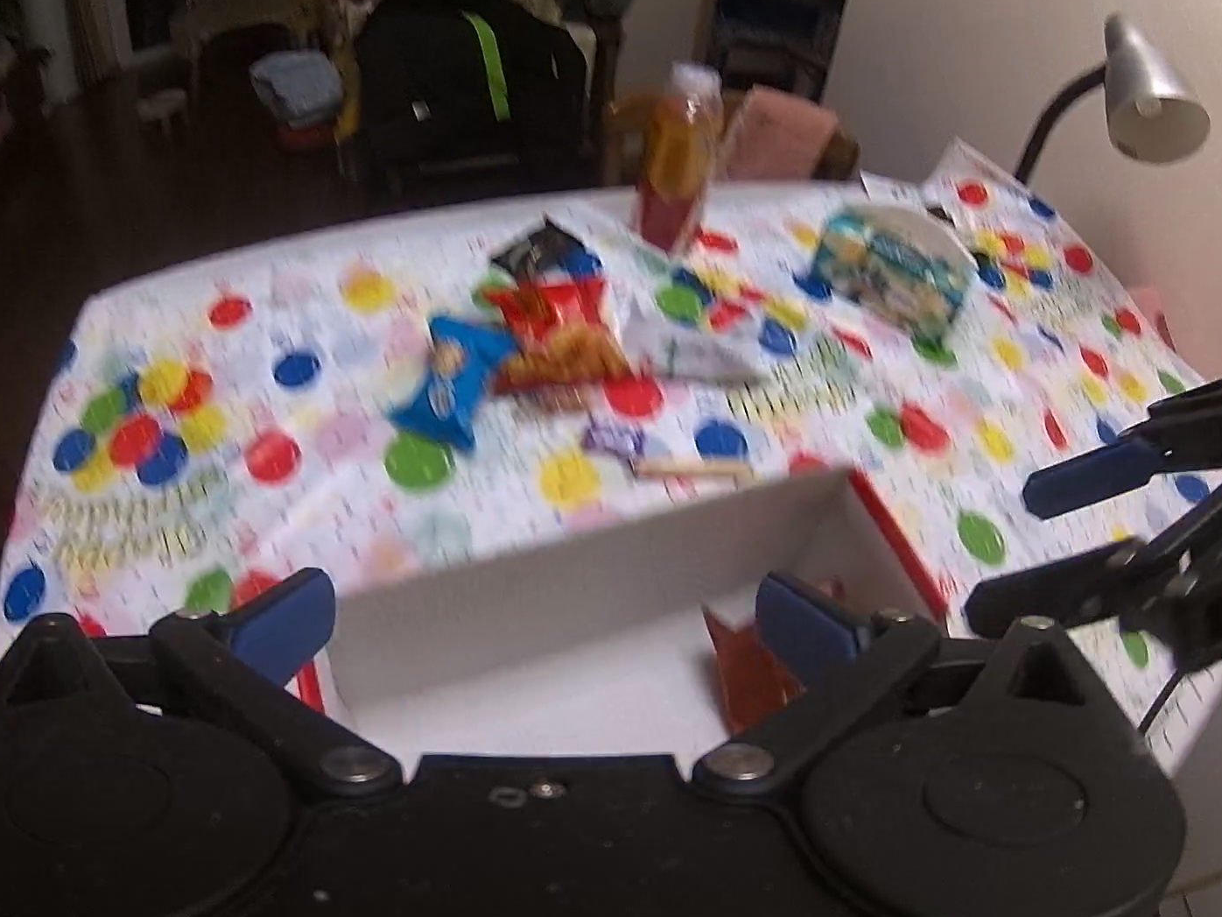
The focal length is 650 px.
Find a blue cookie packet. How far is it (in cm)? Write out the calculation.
Position in the image: (467, 354)
Opposite edges: (428, 438), (476, 325)
Size in pixels = sqrt((476 - 428)^2 + (438 - 325)^2) = 123 px
Physical size ≈ 8.4 cm
Distance = focal length * physical size / size in pixels = 650 * 8.4 / 123 = 44.4 cm
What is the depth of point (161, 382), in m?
0.459
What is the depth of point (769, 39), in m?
2.958
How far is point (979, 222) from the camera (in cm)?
72.9
